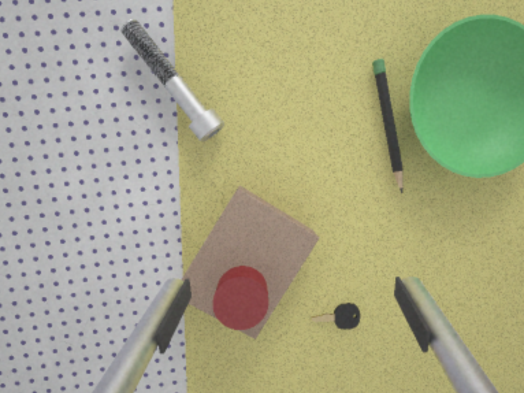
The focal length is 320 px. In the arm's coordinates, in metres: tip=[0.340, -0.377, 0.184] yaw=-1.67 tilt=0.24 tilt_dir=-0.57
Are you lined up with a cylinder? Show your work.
Cylinder: pixel (241, 297)
Spot straight below the gripper: (274, 229)
Error right in the picture ~ -0.026 m
Error up in the picture ~ -0.044 m
Picture right, in the arm's axes = (cos(yaw), sin(yaw)) = (cos(-1.67), sin(-1.67)) = (-0.099, -0.995)
Picture up, in the arm's axes = (-sin(yaw), cos(yaw)) = (0.995, -0.099)
Move = error right * picture right + error up * picture up = -0.026 * (-0.099, -0.995) + (-0.044) * (0.995, -0.099) = (-0.041, 0.030) m
Goal = tip + move = (0.340, -0.377) + (-0.041, 0.030) = (0.299, -0.347) m
Length of the move = sqrt((-0.041)**2 + 0.030**2) = 0.051 m
Lined up (within 0.02 m)? 0.051 >= 0.02, so no
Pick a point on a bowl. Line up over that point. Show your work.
Bowl: pixel (483, 96)
Spot straight below the gripper: (274, 229)
Error right in the picture ~ 0.193 m
Error up in the picture ~ 0.111 m
Picture right, in the arm's axes = (cos(yaw), sin(yaw)) = (cos(-1.67), sin(-1.67)) = (-0.099, -0.995)
Picture up, in the arm's axes = (-sin(yaw), cos(yaw)) = (0.995, -0.099)
Move = error right * picture right + error up * picture up = 0.193 * (-0.099, -0.995) + 0.111 * (0.995, -0.099) = (0.091, -0.203) m
Goal = tip + move = (0.340, -0.377) + (0.091, -0.203) = (0.431, -0.580) m
Length of the move = sqrt(0.091**2 + (-0.203)**2) = 0.222 m
Lined up before moving (within 0.02 m)? 0.222 >= 0.02, so no
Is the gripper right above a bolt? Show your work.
Bolt: pixel (173, 82)
Spot straight below the gripper: (274, 229)
Error right in the picture ~ -0.076 m
Error up in the picture ~ 0.114 m
Picture right, in the arm's axes = (cos(yaw), sin(yaw)) = (cos(-1.67), sin(-1.67)) = (-0.099, -0.995)
Picture up, in the arm's axes = (-sin(yaw), cos(yaw)) = (0.995, -0.099)
Move = error right * picture right + error up * picture up = -0.076 * (-0.099, -0.995) + 0.114 * (0.995, -0.099) = (0.121, 0.064) m
Goal = tip + move = (0.340, -0.377) + (0.121, 0.064) = (0.461, -0.313) m
Length of the move = sqrt(0.121**2 + 0.064**2) = 0.137 m
Lined up (within 0.02 m)? 0.137 >= 0.02, so no
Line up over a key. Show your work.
Key: pixel (342, 317)
Spot straight below the gripper: (274, 229)
Error right in the picture ~ 0.064 m
Error up in the picture ~ -0.092 m
Picture right, in the arm's axes = (cos(yaw), sin(yaw)) = (cos(-1.67), sin(-1.67)) = (-0.099, -0.995)
Picture up, in the arm's axes = (-sin(yaw), cos(yaw)) = (0.995, -0.099)
Move = error right * picture right + error up * picture up = 0.064 * (-0.099, -0.995) + (-0.092) * (0.995, -0.099) = (-0.098, -0.055) m
Goal = tip + move = (0.340, -0.377) + (-0.098, -0.055) = (0.242, -0.432) m
Length of the move = sqrt((-0.098)**2 + (-0.055)**2) = 0.112 m
Lined up before moving (within 0.02 m)? 0.112 >= 0.02, so no
